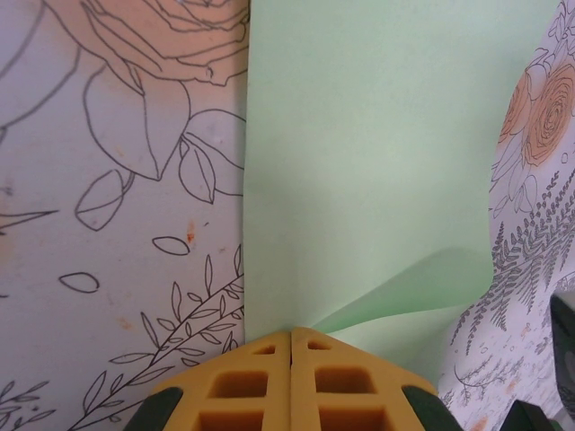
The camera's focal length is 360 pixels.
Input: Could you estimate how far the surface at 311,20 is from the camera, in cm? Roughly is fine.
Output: Around 6 cm.
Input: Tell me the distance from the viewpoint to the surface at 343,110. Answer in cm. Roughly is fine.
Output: Around 8 cm.
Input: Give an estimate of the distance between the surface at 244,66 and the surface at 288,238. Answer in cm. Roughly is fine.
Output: Around 4 cm.
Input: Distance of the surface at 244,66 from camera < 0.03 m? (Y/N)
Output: N.
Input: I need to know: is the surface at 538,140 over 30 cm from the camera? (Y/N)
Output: N.
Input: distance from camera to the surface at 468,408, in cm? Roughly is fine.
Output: Around 22 cm.
